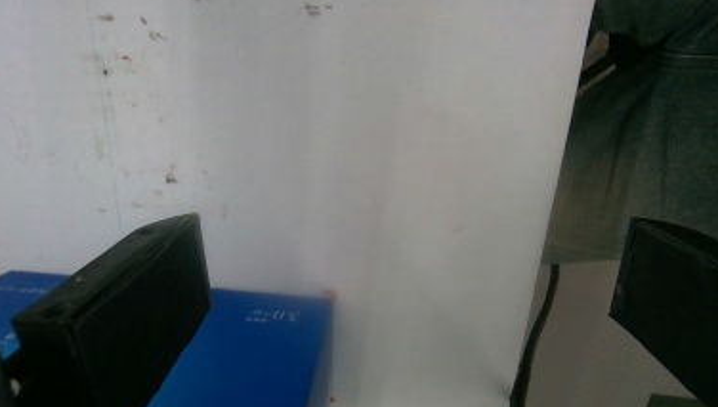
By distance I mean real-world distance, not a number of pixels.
Compute the norm of the vector from the spot at (480, 232) to the spot at (468, 251).

0.6 inches

How far is the spot at (550, 241) from me, looking through this camera?
(1) 99.7 inches
(2) 20.1 inches
(3) 58.5 inches
(4) 34.3 inches

2

Could you estimate how far the spot at (264, 157) is from the camera?
(1) 10.9 inches
(2) 22.0 inches

1

Depth of the spot at (296, 291) from the viewer?
(1) 5.8 inches
(2) 12.0 inches
(3) 50.8 inches
(4) 24.6 inches

2

What depth would a depth sensor at the camera report for the spot at (468, 251)?
(1) 11.3 inches
(2) 5.2 inches

1

